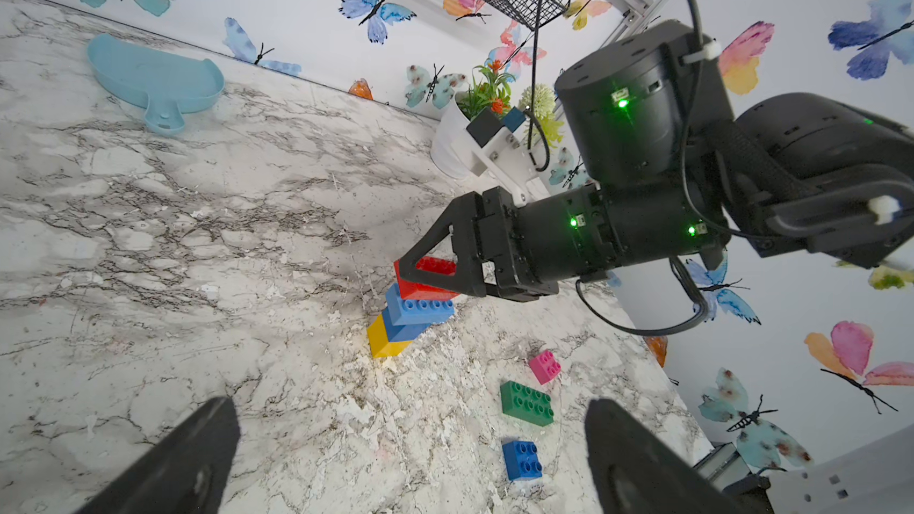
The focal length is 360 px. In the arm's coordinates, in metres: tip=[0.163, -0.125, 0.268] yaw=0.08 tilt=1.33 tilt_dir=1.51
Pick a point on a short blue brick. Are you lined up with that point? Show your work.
Short blue brick: pixel (408, 312)
Going straight down, the gripper lands: below the image
Gap right in the image ≈ 0.085 m
Gap up in the image ≈ 0.137 m
Image right, in the arm's axes = (cos(yaw), sin(yaw)) = (cos(0.08), sin(0.08)) = (0.997, 0.080)
Image up, in the arm's axes = (-sin(yaw), cos(yaw)) = (-0.080, 0.997)
Move = gap right × image right + gap up × image up = 0.085 × (0.997, 0.080) + 0.137 × (-0.080, 0.997) = (0.074, 0.143) m
Goal = tip + move = (0.163, -0.125) + (0.074, 0.143) = (0.237, 0.018) m
Length of the move = √(0.074² + 0.143²) = 0.161 m
Lined up (within 0.02 m)? 0.161 ≥ 0.02, so no
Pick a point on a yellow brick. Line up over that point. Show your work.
Yellow brick: pixel (383, 347)
Going straight down, the gripper lands: below the image
Gap right in the image ≈ 0.100 m
Gap up in the image ≈ 0.145 m
Image right, in the arm's axes = (cos(yaw), sin(yaw)) = (cos(0.08), sin(0.08)) = (0.997, 0.080)
Image up, in the arm's axes = (-sin(yaw), cos(yaw)) = (-0.080, 0.997)
Move = gap right × image right + gap up × image up = 0.100 × (0.997, 0.080) + 0.145 × (-0.080, 0.997) = (0.088, 0.153) m
Goal = tip + move = (0.163, -0.125) + (0.088, 0.153) = (0.251, 0.028) m
Length of the move = √(0.088² + 0.153²) = 0.177 m
Lined up before the move (within 0.02 m)? 0.177 ≥ 0.02, so no
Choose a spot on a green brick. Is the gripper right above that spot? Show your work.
Green brick: pixel (526, 404)
Going straight down, the gripper lands: below the image
Gap right in the image ≈ 0.297 m
Gap up in the image ≈ 0.134 m
Image right, in the arm's axes = (cos(yaw), sin(yaw)) = (cos(0.08), sin(0.08)) = (0.997, 0.080)
Image up, in the arm's axes = (-sin(yaw), cos(yaw)) = (-0.080, 0.997)
Move = gap right × image right + gap up × image up = 0.297 × (0.997, 0.080) + 0.134 × (-0.080, 0.997) = (0.285, 0.157) m
Goal = tip + move = (0.163, -0.125) + (0.285, 0.157) = (0.448, 0.032) m
Length of the move = √(0.285² + 0.157²) = 0.325 m
Lined up (within 0.02 m)? 0.325 ≥ 0.02, so no
